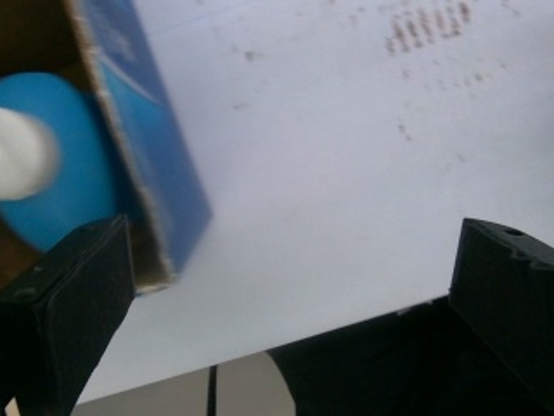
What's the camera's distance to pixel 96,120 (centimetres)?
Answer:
~16.4 centimetres
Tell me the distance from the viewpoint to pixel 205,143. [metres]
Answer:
~0.321 metres
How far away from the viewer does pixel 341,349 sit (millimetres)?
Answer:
~484 millimetres
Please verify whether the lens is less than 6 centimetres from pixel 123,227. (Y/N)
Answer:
N
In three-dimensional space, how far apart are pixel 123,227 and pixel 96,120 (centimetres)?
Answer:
~9.4 centimetres
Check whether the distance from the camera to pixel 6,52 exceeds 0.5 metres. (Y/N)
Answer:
N
